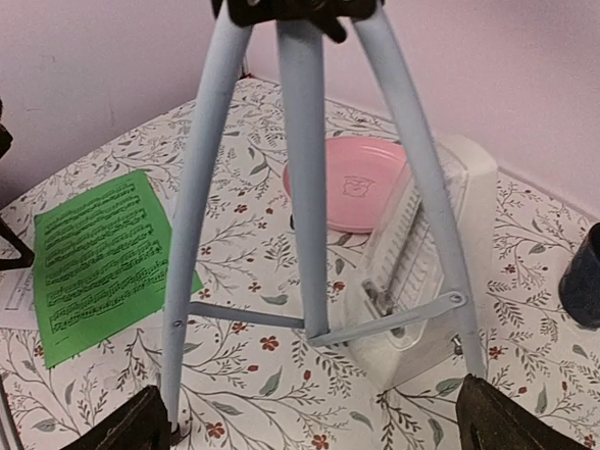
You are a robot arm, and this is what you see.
Comparing the spot at column 470, row 134 and the spot at column 433, row 396, the more distant object is the spot at column 470, row 134.
A string stretched from the white pyramid metronome at column 477, row 215 to the dark blue mug at column 599, row 277 would measure 8.0 inches.
Measured from the camera, the white pyramid metronome at column 477, row 215 is 6.9 inches away.
